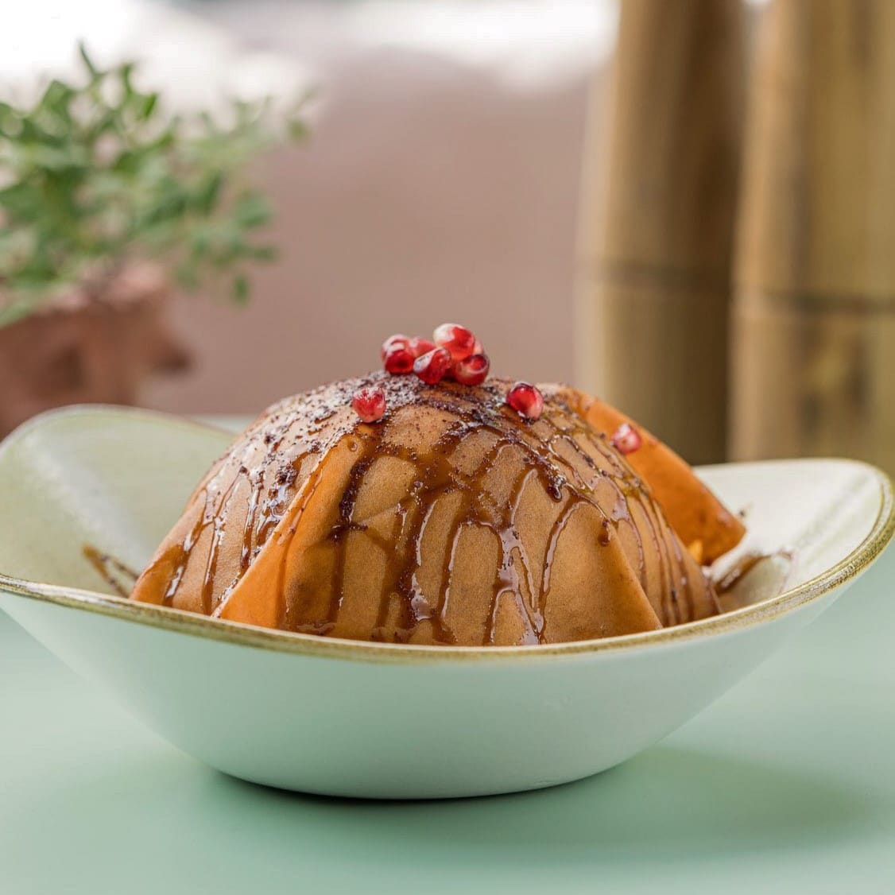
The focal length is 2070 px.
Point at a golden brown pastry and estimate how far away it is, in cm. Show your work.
Position in the image: (440, 520)
Opposite edges: (181, 520), (740, 529)
Apparent size = sqrt((740 - 181)^2 + (529 - 520)^2) = 559 px
Physical size ≈ 14.0 cm
Distance = focal length * physical size / apparent size = 2070 * 14.0 / 559 = 51.8 cm
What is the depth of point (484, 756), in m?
0.47
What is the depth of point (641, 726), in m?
0.48
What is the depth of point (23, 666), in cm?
60.8
